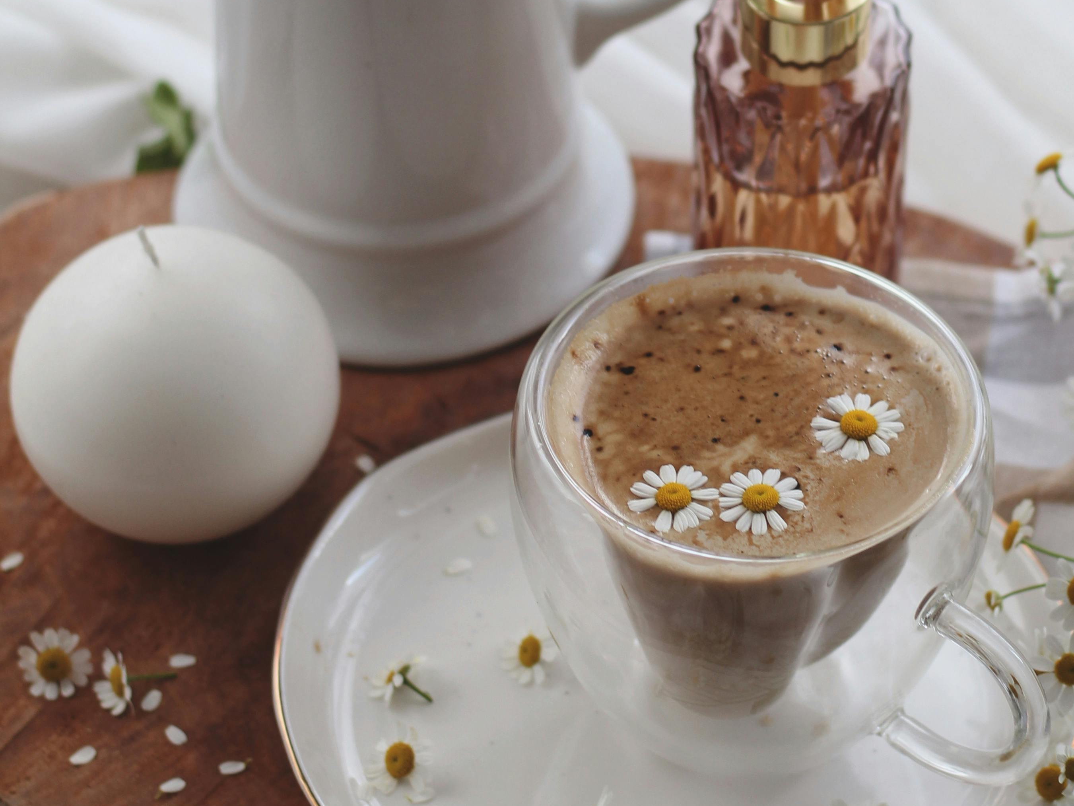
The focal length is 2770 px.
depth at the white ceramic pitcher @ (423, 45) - 24.3 in.
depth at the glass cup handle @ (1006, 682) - 21.3 in.
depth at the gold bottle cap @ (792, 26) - 24.1 in.
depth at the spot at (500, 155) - 25.5 in.
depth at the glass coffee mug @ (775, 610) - 20.8 in.
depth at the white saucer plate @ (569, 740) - 22.9 in.
